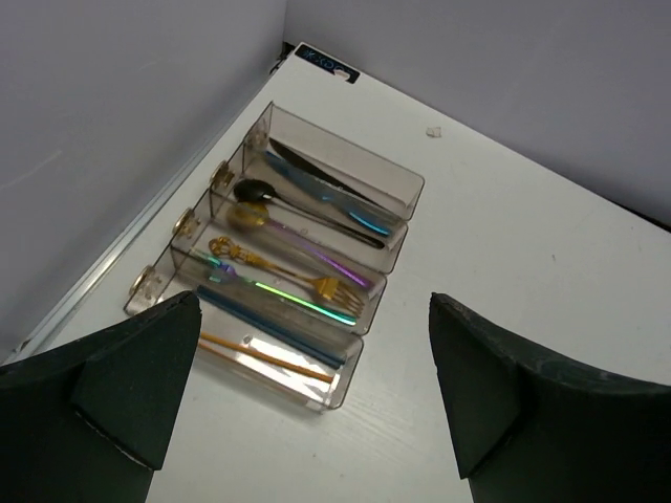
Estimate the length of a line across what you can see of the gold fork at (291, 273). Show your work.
True span ≈ 20.0 cm
Endpoints: (213, 240), (364, 305)
Span in the image = √((364 - 213)² + (305 - 240)²) = 164 px
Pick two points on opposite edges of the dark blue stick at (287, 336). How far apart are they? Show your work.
True span ≈ 18.7 cm
Endpoints: (196, 288), (341, 365)
Span in the image = √((341 - 196)² + (365 - 288)²) = 164 px
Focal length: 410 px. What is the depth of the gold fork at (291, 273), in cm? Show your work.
Distance = focal length × true span / span in the image = 410 × 20.0 / 164 = 50.0 cm
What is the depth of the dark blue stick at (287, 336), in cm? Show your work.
Distance = focal length × true span / span in the image = 410 × 18.7 / 164 = 46.8 cm
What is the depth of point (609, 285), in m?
0.605
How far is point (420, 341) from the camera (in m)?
0.503
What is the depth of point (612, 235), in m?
0.651
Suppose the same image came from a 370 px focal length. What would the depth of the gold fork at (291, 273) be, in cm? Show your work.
Distance = focal length × true span / span in the image = 370 × 20.0 / 164 = 45.1 cm
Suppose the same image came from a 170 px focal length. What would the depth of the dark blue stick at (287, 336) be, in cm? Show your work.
Distance = focal length × true span / span in the image = 170 × 18.7 / 164 = 19.4 cm
